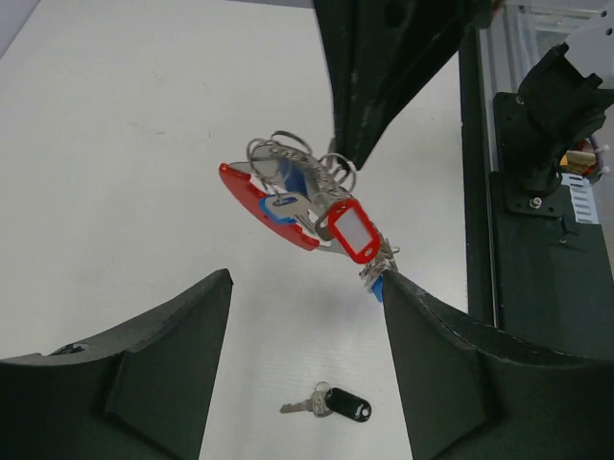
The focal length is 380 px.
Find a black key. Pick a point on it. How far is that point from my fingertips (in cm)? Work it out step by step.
Where the fingertips would meet: pixel (304, 279), depth ≈ 14.9 cm
Black key: pixel (342, 402), depth ≈ 37.4 cm
Forward = object depth - fingertip depth = 37.4 - 14.9 = 22.5 cm
Right of the fingertips ≈ 3.4 cm
Down from the fingertips ≈ 14.8 cm
Straight-line distance = √(forward² + right² + down²) = √(22.5² + 3.4² + 14.8²) = 27.1 cm
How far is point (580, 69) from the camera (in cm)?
36.3
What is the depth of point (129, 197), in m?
0.474
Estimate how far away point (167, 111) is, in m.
0.533
